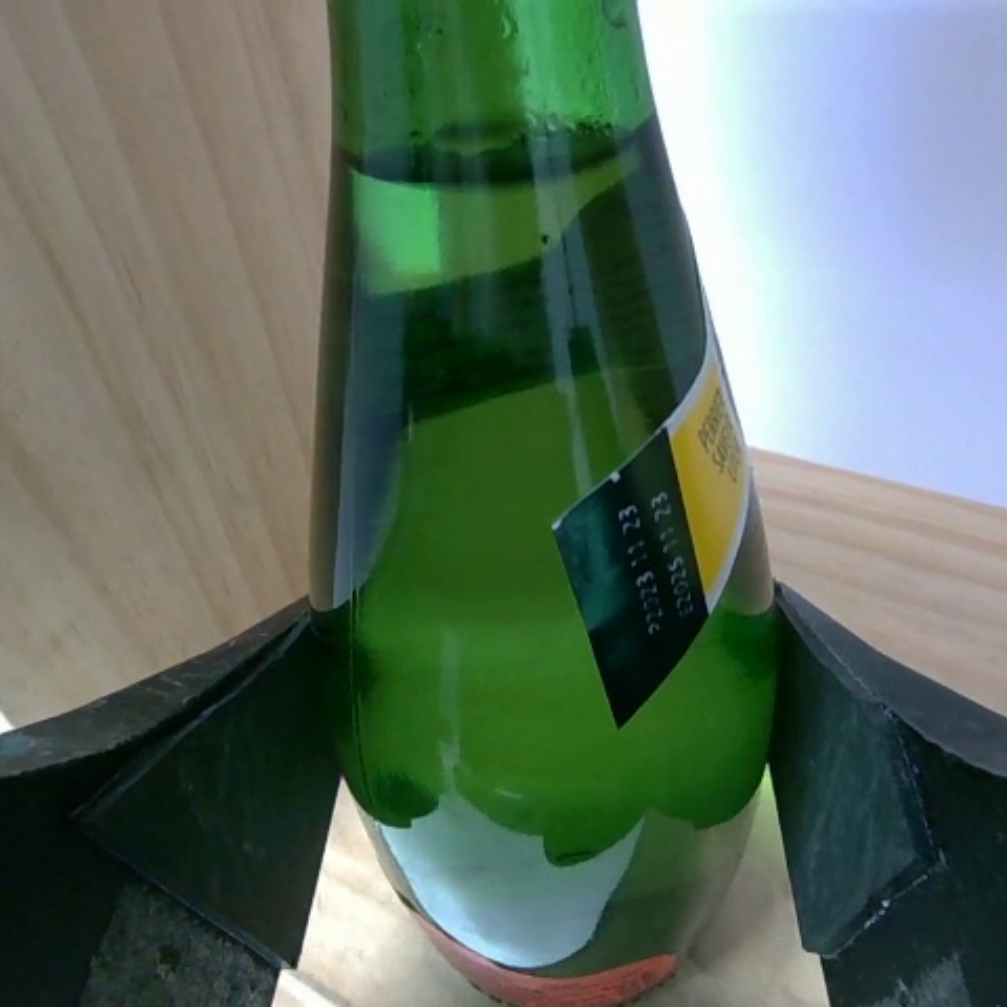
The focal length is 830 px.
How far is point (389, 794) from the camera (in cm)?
11.2
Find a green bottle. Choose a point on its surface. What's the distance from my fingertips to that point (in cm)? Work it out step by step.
Where the fingertips would meet: at (555, 602), depth ≈ 14.9 cm
Green bottle: at (506, 525), depth ≈ 9.4 cm
Ahead = object depth - fingertip depth = 9.4 - 14.9 = -5.5 cm
Right of the fingertips ≈ -0.4 cm
Down from the fingertips ≈ -1.6 cm
Total distance = sqrt(ahead^2 + right^2 + down^2) = sqrt((-5.5)^2 + (-0.4)^2 + (-1.6)^2) = 5.7 cm
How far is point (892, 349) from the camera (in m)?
0.345
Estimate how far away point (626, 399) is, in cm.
9.3
